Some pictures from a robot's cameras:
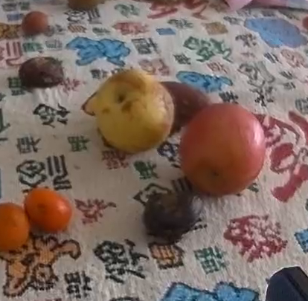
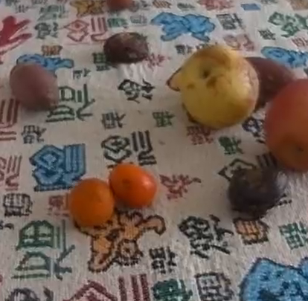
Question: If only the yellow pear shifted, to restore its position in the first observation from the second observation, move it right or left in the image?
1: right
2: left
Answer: 2: left

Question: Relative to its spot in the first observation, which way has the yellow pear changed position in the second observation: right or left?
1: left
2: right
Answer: 2: right

